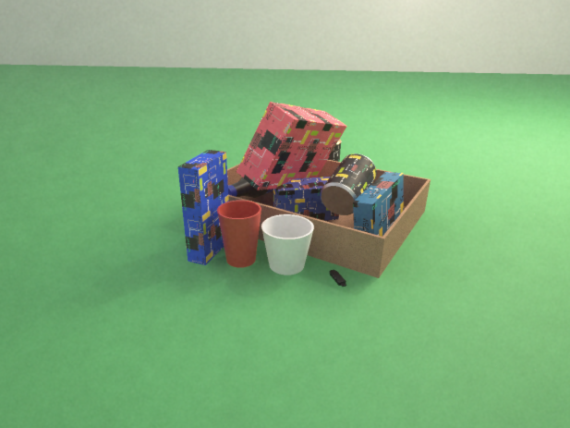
Operator: Kindly provide the distance between the surface at (306, 209) and the box at (203, 203).
Robot: ~24.9cm.
Operator: Kindly provide the distance between the cup at (239, 231) and the surface at (406, 199).
Robot: ~43.4cm.
Operator: Kindly provide the distance between the surface at (240, 189) and the surface at (404, 297).
Robot: ~39.3cm.
Operator: Kindly provide the distance between the surface at (275, 200) and the surface at (346, 207).
Robot: ~16.5cm.
Operator: Tell me the distance from the camera to the surface at (275, 200).
Robot: ~85.0cm.
